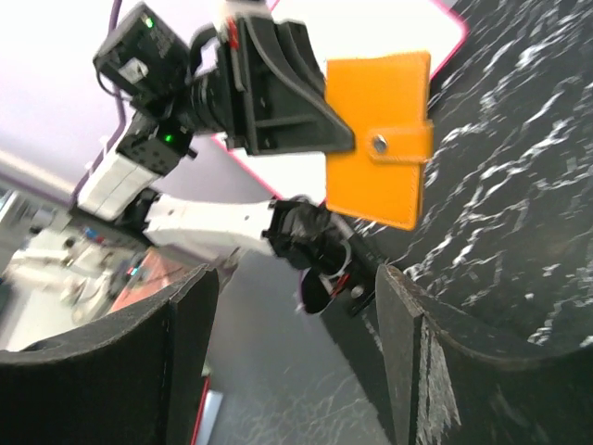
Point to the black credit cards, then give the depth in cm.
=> not in the image
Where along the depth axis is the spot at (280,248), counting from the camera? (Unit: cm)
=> 55.4 cm
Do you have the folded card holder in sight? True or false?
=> true
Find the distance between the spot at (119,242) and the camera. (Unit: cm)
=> 61.2 cm
